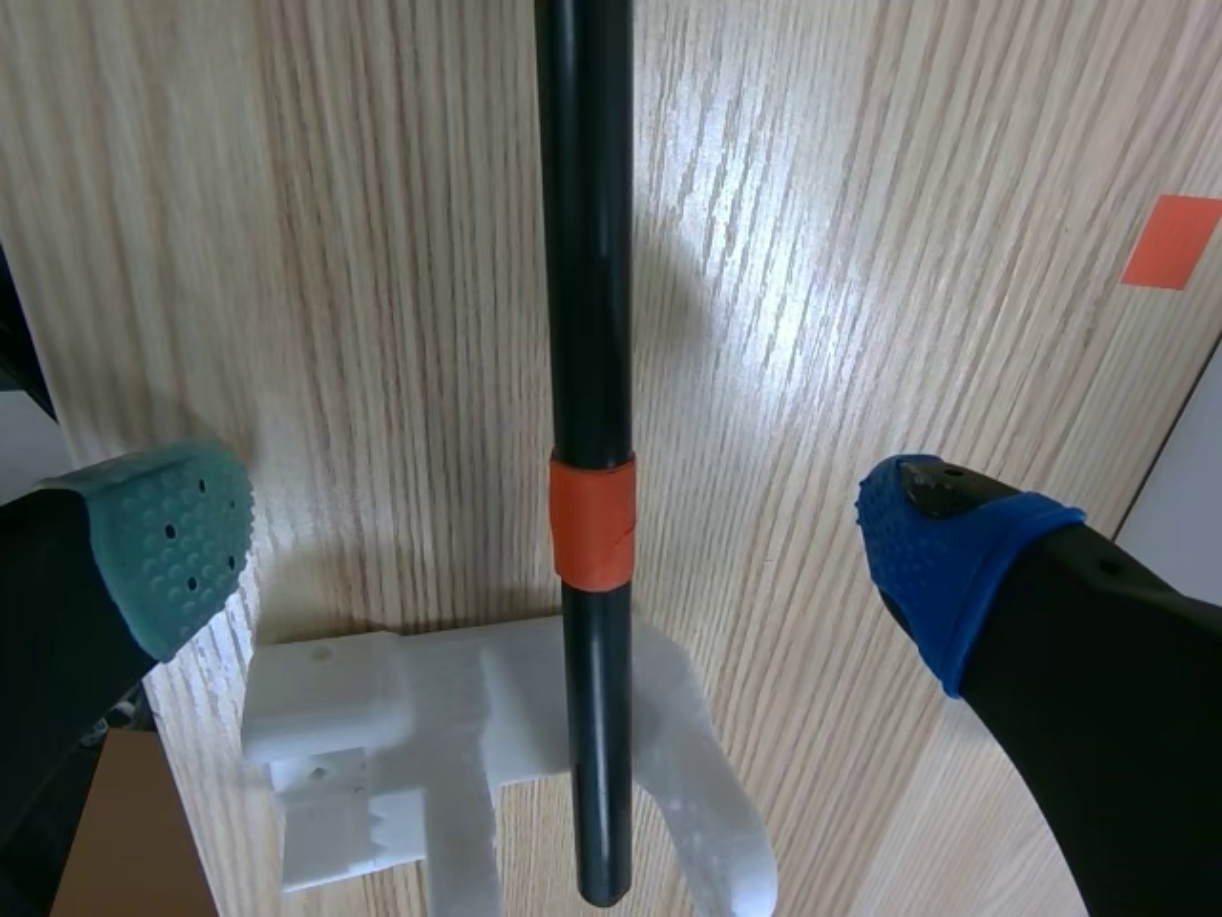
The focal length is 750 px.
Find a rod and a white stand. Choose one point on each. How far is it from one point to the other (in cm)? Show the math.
Rod: pixel (583, 247), depth ≈ 8.4 cm
White stand: pixel (361, 738), depth ≈ 12.5 cm
Gap in the image plane ≈ 8.2 cm
Depth gap = 12.5 - 8.4 = 4.1 cm
Straight-line distance = √(gap in the image plane² + depth gap²) = √(8.2² + 4.1²) = 9.2 cm
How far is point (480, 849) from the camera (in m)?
0.121
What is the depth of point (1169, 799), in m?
0.065
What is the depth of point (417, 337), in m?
0.118
